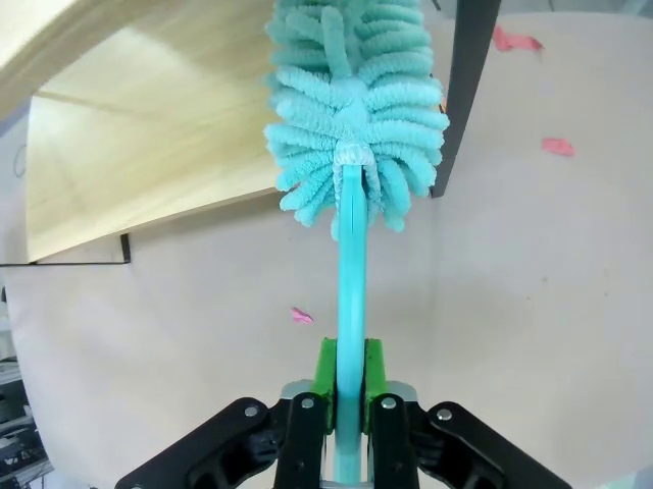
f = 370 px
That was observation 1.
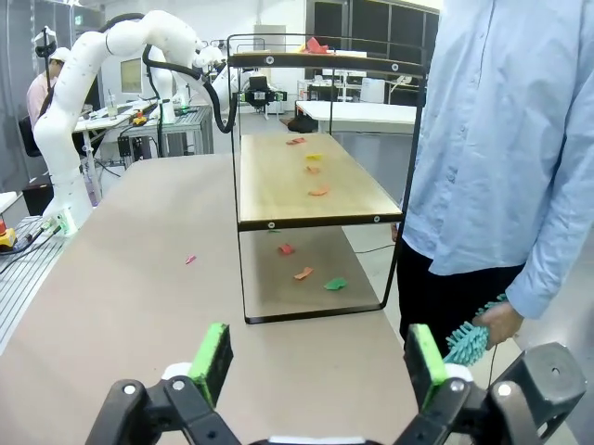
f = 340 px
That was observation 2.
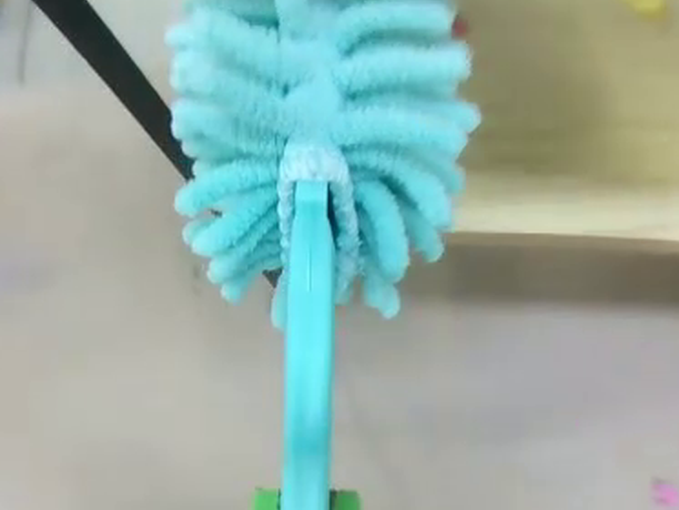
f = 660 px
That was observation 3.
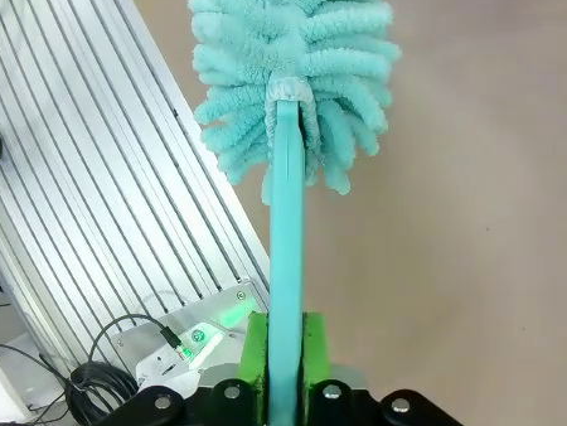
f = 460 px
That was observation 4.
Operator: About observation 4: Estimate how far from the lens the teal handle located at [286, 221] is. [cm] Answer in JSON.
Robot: {"value_cm": 12.3}
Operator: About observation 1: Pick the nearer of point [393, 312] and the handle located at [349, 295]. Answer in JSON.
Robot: {"value": "handle located at [349, 295]"}
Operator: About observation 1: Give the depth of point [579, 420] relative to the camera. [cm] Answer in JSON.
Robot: {"value_cm": 31.8}
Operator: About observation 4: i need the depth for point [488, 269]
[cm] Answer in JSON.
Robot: {"value_cm": 35.7}
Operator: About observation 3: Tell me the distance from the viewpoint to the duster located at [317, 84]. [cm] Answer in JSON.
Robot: {"value_cm": 12.4}
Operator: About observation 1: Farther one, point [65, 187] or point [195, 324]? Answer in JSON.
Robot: {"value": "point [195, 324]"}
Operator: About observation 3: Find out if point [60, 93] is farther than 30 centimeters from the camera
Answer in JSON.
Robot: {"value": true}
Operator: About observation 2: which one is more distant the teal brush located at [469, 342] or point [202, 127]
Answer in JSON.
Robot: {"value": "point [202, 127]"}
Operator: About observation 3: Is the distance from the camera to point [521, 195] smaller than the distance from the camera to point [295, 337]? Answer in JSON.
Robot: {"value": false}
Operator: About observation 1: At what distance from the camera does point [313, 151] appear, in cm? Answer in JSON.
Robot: {"value_cm": 12.9}
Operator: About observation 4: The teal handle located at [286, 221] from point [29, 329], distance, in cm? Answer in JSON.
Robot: {"value_cm": 71.7}
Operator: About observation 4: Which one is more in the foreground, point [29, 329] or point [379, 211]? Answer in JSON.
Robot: {"value": "point [379, 211]"}
